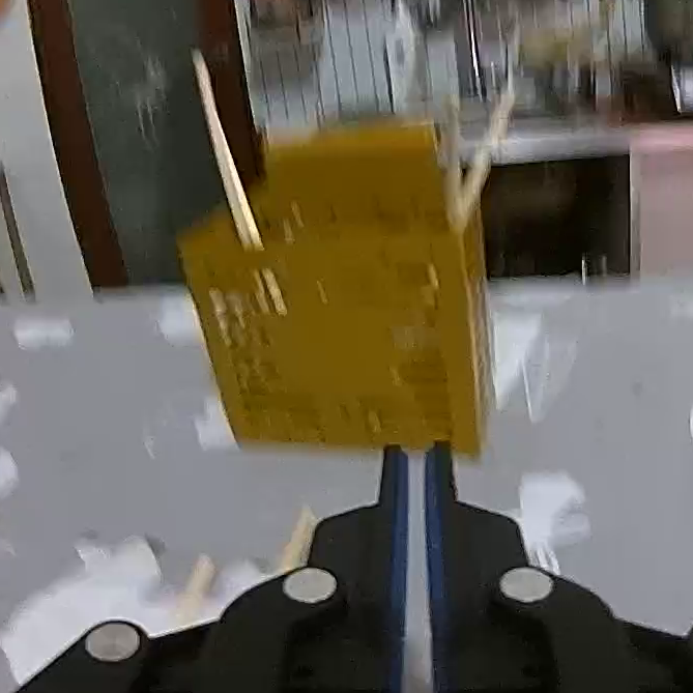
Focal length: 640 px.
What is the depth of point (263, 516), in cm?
31.1
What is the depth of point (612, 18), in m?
1.435
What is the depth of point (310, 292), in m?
0.316
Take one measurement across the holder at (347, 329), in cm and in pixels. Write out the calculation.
Actual span ≈ 18.4 cm
Edge pixels: (326, 130), (338, 449)
Apparent span = sqrt((338 - 326)^2 + (449 - 130)^2) = 319 px
